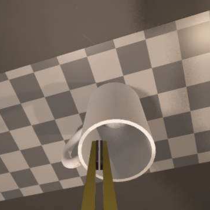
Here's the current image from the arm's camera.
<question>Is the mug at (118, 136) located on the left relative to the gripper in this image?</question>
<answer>no</answer>
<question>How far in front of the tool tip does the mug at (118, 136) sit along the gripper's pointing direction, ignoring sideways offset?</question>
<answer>62 millimeters</answer>
